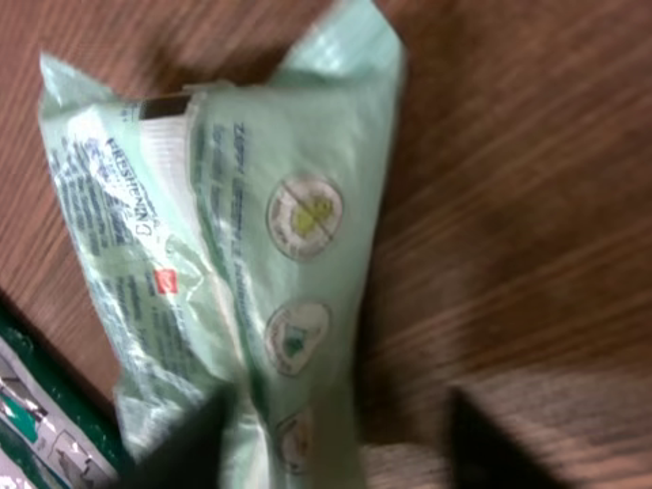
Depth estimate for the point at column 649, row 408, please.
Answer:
0.086 m
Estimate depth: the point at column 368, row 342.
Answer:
0.110 m
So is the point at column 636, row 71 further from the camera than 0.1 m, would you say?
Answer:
no
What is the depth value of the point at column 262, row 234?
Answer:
0.075 m
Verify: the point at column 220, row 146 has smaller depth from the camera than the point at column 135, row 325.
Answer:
yes
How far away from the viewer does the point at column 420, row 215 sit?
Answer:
0.092 m
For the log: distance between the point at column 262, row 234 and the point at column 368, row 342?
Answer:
0.049 m
